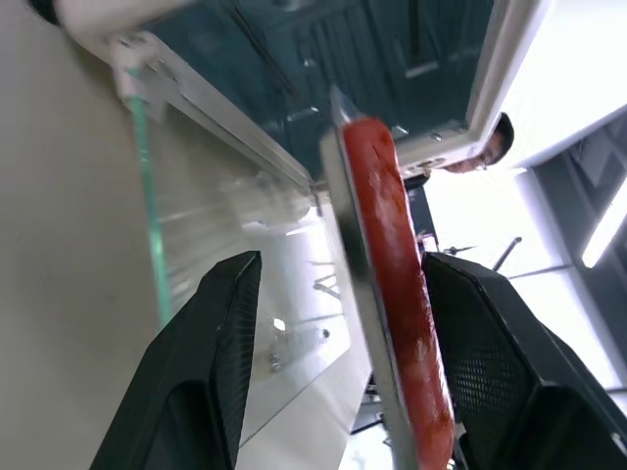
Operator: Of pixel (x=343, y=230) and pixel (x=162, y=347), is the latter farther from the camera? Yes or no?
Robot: No
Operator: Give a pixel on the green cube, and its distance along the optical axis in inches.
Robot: Not in view
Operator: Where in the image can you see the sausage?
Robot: (x=392, y=293)
